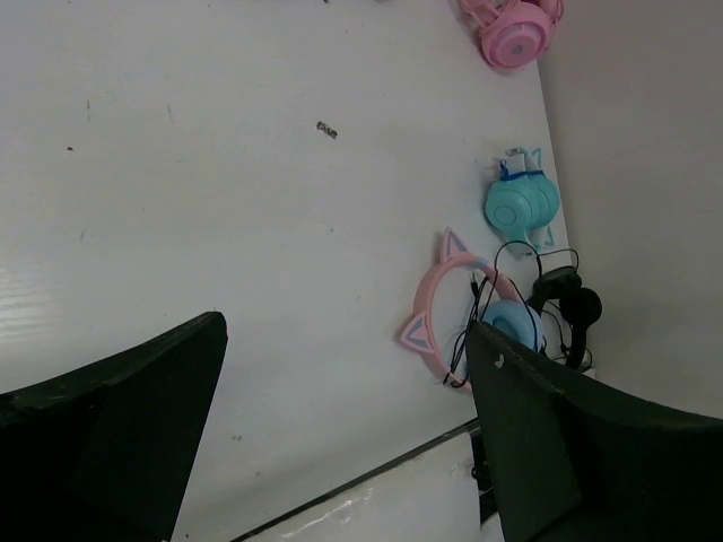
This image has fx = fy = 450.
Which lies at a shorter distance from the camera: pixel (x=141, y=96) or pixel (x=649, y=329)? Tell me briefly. Out of pixel (x=141, y=96) and pixel (x=649, y=329), closest to the camera is pixel (x=141, y=96).
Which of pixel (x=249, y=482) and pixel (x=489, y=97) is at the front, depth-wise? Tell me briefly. Pixel (x=249, y=482) and pixel (x=489, y=97) differ in depth, and the closer of them is pixel (x=249, y=482).
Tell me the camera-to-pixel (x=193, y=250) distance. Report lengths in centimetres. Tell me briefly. Pixel (x=193, y=250) has a depth from the camera of 39.0 centimetres.
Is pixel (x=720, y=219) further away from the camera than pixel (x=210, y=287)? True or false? true
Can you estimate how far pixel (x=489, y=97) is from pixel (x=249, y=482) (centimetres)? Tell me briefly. The actual distance between pixel (x=249, y=482) and pixel (x=489, y=97) is close to 67.0 centimetres.
